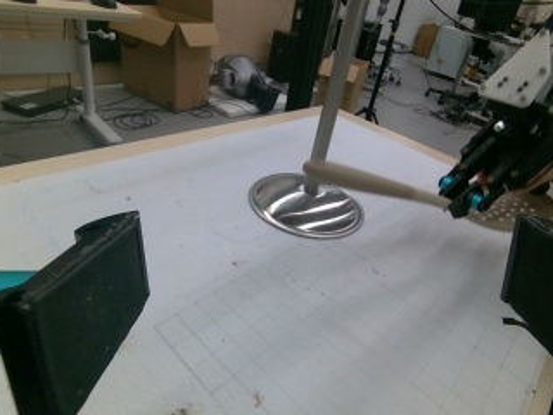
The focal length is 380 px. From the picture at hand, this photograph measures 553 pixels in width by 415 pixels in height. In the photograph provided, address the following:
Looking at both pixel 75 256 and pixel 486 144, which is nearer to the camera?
pixel 75 256

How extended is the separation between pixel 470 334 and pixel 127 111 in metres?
2.35

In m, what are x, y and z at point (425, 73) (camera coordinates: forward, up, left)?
(4.324, 1.568, -1.751)

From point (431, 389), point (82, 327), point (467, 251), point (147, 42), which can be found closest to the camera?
point (82, 327)

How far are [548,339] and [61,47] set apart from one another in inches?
86.53

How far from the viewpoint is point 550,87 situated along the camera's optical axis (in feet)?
1.06

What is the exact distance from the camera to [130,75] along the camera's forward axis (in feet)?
8.21

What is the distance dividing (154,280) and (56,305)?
29.3 cm

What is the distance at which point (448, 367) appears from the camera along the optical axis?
305 mm

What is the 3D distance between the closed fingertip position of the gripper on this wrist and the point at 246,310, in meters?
0.23

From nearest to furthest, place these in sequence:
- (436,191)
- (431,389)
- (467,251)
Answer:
(431,389)
(467,251)
(436,191)

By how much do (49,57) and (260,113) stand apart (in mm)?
1244

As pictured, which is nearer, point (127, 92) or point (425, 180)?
point (425, 180)

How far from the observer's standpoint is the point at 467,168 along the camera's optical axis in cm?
39.1

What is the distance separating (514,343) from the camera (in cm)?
33.8

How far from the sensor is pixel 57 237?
36.0 cm

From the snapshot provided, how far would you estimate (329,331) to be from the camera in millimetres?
317

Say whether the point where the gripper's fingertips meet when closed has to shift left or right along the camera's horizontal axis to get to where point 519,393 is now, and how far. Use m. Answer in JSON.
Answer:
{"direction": "right", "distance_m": 0.183}

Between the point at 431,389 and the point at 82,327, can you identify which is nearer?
the point at 82,327

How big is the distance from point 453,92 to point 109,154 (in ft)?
12.07

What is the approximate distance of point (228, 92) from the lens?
2.74m

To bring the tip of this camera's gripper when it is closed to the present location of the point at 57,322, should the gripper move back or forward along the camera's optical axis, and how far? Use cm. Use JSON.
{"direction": "back", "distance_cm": 5.7}

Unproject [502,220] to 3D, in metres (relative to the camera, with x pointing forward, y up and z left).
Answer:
(0.408, -0.014, -0.251)

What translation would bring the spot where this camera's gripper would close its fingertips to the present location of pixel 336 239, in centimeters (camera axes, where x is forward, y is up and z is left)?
(31.8, -2.9, -5.6)

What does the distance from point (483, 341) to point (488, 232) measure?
0.705 ft

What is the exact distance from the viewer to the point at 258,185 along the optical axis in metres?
0.50

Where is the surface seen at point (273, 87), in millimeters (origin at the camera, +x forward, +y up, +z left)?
(2587, 828, 16)
